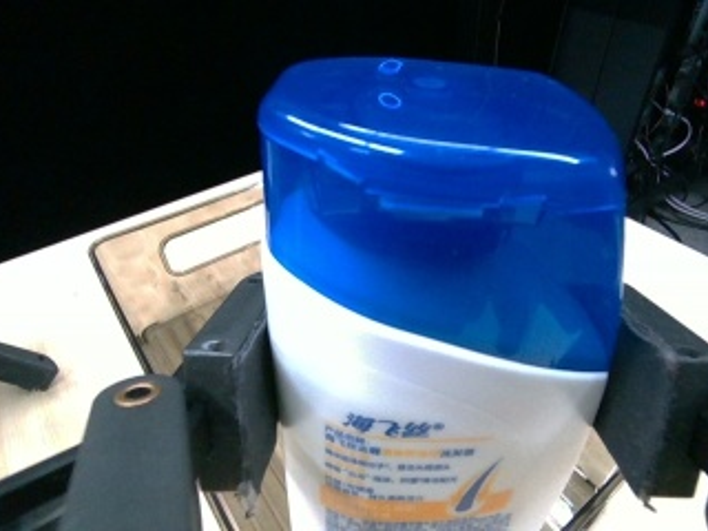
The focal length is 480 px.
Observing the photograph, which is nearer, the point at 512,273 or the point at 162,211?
the point at 512,273

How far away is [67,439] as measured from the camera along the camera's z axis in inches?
10.73

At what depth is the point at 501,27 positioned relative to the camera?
3.661 feet

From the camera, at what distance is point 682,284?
0.332 meters

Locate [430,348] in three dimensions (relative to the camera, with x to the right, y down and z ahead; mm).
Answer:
(10, 11, 64)

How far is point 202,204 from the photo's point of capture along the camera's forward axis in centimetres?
30.9

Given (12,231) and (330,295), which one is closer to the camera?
(330,295)

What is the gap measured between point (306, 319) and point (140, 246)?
0.261 m

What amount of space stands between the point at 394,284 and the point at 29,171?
2.624ft

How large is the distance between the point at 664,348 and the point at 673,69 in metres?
1.648

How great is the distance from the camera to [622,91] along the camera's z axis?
3.645 feet

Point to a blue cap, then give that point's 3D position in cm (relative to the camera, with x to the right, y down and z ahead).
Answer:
[434,321], at (1.1, 0.7, 6.3)

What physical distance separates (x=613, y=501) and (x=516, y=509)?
0.190 meters

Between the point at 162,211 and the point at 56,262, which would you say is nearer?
the point at 56,262

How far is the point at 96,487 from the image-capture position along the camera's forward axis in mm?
52

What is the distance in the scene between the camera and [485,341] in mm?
64

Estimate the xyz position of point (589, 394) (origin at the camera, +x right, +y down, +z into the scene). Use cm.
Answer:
(3.8, 2.1, 7.5)

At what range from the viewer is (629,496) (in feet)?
0.744
